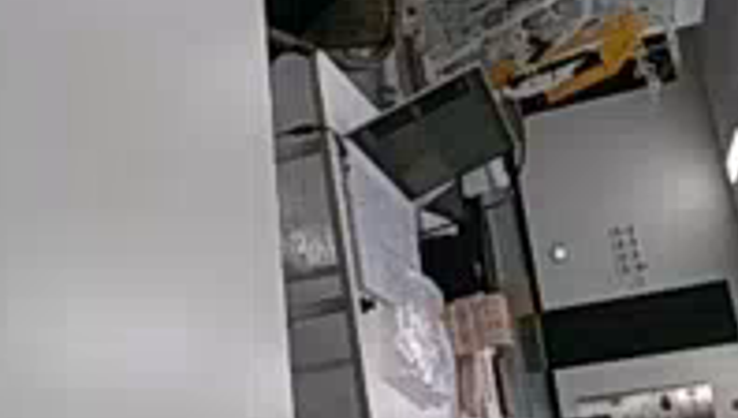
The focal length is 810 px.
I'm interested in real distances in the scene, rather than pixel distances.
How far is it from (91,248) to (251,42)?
31.3cm

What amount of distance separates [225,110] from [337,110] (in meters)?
0.694

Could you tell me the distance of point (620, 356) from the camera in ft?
28.776

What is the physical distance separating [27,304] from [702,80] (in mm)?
9000

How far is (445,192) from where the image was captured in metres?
1.589

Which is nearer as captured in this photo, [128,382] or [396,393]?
[128,382]

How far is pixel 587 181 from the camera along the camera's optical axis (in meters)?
8.790

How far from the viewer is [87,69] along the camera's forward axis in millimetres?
435

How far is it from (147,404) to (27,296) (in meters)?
0.100

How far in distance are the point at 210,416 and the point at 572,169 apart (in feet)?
28.411

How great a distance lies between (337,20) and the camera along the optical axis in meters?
1.649

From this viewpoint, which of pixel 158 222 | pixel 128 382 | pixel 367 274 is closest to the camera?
pixel 128 382

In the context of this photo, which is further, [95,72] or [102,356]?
[95,72]

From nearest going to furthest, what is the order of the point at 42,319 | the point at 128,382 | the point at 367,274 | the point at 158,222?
the point at 42,319 < the point at 128,382 < the point at 158,222 < the point at 367,274

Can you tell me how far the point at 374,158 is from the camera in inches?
52.97

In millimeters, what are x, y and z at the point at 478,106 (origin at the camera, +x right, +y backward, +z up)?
(171, -1295, 161)

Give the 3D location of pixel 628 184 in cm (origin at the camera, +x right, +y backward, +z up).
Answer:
(271.8, -868.0, 25.0)

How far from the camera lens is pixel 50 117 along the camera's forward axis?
394 mm

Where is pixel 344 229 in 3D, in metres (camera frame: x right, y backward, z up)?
(-0.037, -1.171, -0.030)

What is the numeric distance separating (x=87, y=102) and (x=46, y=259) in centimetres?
10.0

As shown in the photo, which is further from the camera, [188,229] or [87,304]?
[188,229]

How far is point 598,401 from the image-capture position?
8.833 meters

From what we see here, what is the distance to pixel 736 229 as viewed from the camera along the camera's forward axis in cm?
838.2
